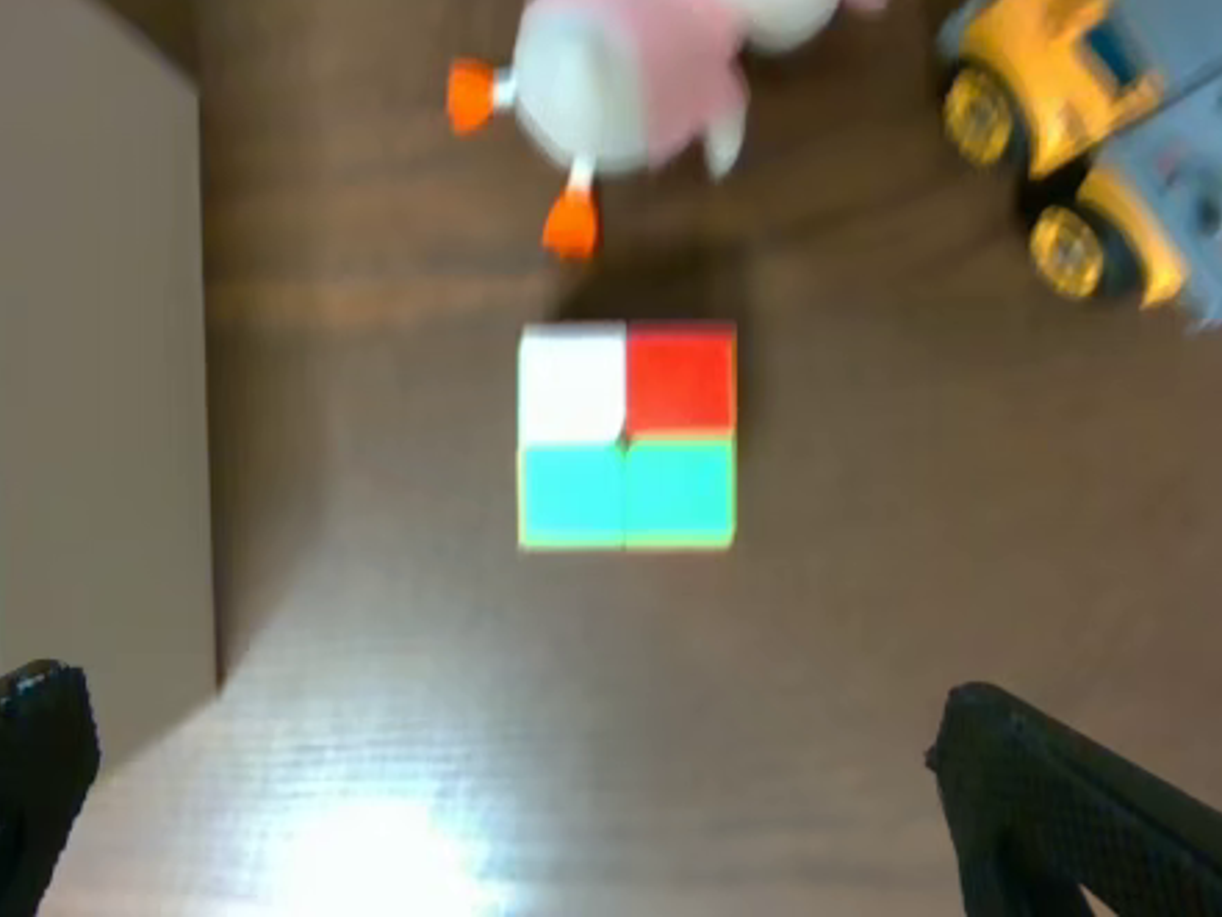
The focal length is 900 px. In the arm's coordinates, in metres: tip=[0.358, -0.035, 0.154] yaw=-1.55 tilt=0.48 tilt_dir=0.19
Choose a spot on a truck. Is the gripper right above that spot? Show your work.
Truck: pixel (1170, 81)
Spot straight below the gripper: (557, 561)
Offset right in the picture ≈ 0.128 m
Offset up in the picture ≈ 0.108 m
Picture right, in the arm's axes = (cos(yaw), sin(yaw)) = (cos(-1.55), sin(-1.55)) = (0.021, -1.000)
Picture up, in the arm's axes = (-sin(yaw), cos(yaw)) = (1.000, 0.021)
Move = offset right × picture right + offset up × picture up = 0.128 × (0.021, -1.000) + 0.108 × (1.000, 0.021) = (0.111, -0.126) m
Goal = tip + move = (0.358, -0.035) + (0.111, -0.126) = (0.469, -0.161) m
Length of the move = √(0.111² + (-0.126)²) = 0.168 m
Lined up (within 0.02 m)? 0.168 ≥ 0.02, so no
